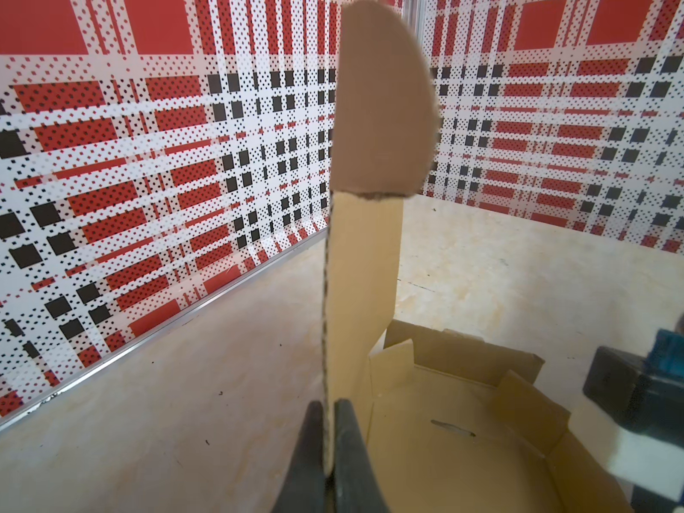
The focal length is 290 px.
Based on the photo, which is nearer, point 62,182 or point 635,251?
point 62,182

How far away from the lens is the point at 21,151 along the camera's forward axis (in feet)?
0.866

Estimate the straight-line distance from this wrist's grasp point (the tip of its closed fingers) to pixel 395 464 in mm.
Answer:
184

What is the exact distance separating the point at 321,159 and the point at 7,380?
558 mm

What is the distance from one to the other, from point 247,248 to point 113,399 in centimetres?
28.9

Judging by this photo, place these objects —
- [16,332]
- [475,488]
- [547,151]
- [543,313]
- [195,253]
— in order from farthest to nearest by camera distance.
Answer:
[547,151] > [195,253] > [543,313] > [16,332] > [475,488]

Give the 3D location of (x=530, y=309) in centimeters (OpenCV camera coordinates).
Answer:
(25.9, 6.8, 41.2)

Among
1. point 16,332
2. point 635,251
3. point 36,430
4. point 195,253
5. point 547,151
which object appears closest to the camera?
point 36,430

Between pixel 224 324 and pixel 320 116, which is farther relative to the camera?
pixel 320 116

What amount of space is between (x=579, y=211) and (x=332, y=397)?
0.765m

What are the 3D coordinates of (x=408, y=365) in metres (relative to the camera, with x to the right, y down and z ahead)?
(0.068, 0.106, 0.307)

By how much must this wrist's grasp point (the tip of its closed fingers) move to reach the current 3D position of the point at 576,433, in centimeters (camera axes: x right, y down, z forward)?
(12.0, 3.1, 5.4)

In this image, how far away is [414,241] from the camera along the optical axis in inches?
22.60

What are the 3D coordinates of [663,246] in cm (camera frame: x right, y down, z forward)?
(61.6, -1.8, 58.5)

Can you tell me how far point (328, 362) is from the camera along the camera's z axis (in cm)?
7.5

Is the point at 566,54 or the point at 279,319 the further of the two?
the point at 566,54

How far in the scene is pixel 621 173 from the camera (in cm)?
57.8

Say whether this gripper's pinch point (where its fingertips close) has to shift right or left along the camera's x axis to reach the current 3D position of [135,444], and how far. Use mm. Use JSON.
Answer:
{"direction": "left", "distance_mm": 191}

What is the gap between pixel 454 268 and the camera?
1.623 ft

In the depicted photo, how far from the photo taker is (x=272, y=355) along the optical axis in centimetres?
35.0

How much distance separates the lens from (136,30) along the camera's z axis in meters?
0.302

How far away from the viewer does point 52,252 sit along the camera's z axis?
30.7cm

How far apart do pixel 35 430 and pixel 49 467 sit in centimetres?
5.3

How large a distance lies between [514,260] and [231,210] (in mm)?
490

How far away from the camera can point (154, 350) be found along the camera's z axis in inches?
14.06

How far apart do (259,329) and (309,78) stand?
1.369 ft

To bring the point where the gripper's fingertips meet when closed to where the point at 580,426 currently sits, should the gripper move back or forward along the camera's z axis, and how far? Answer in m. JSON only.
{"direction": "forward", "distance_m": 0.053}
